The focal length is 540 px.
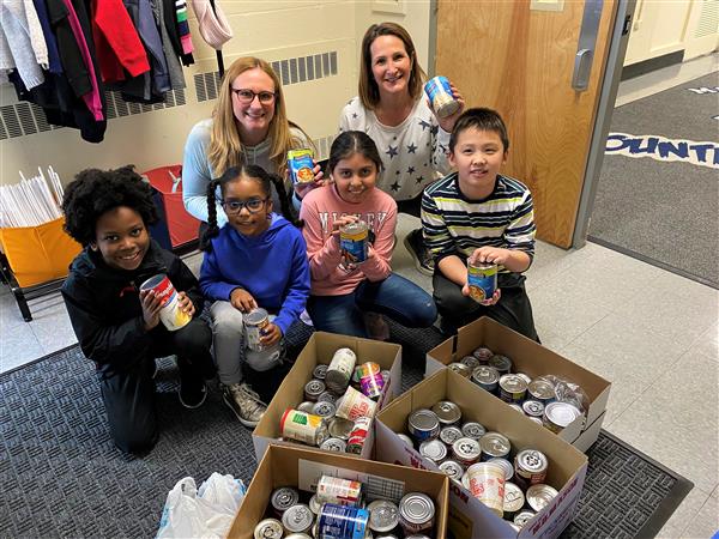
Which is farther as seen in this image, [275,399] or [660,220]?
[660,220]

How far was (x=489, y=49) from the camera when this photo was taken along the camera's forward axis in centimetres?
244

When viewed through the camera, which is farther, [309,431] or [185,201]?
[185,201]

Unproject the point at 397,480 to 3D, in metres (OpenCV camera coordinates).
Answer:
(0.08, 0.45, 1.16)

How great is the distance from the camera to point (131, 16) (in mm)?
2070

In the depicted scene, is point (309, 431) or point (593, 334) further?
point (593, 334)

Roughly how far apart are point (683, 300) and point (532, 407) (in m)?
1.09

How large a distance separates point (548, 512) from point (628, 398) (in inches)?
29.0

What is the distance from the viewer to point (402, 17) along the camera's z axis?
2818 mm

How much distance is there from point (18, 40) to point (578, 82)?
205cm

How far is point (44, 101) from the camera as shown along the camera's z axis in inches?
79.2

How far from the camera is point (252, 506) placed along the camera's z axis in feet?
3.71

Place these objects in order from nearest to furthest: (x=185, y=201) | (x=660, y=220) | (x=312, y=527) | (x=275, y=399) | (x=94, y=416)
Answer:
(x=312, y=527) → (x=275, y=399) → (x=94, y=416) → (x=185, y=201) → (x=660, y=220)

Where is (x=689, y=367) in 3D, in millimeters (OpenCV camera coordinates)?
(1088, 322, 1781)

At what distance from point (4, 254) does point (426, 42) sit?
7.00 feet

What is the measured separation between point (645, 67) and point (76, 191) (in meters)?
5.30

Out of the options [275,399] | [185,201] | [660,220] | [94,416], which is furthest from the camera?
[660,220]

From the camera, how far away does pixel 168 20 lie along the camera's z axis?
2.19m

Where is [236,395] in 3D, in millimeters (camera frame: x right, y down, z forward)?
(-374, 384, 1644)

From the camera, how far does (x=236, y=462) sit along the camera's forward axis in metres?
1.50

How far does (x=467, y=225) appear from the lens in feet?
5.61

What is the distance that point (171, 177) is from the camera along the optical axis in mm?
2529

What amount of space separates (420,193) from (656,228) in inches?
47.9
